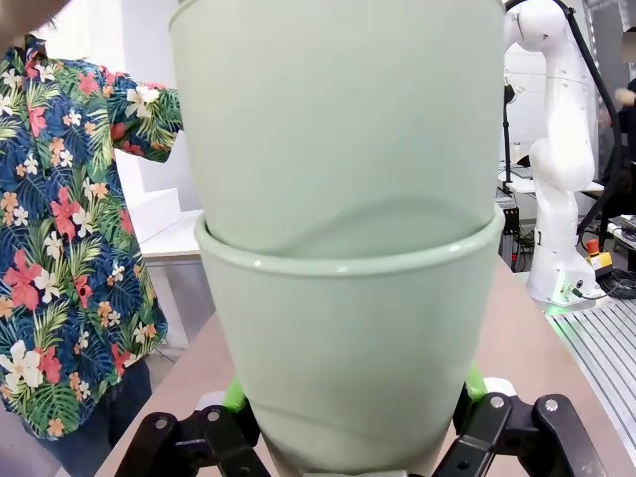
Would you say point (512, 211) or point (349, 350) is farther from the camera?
point (512, 211)
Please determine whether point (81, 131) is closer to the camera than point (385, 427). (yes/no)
No
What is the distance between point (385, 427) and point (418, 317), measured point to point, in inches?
1.4
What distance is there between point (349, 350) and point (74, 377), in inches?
22.5
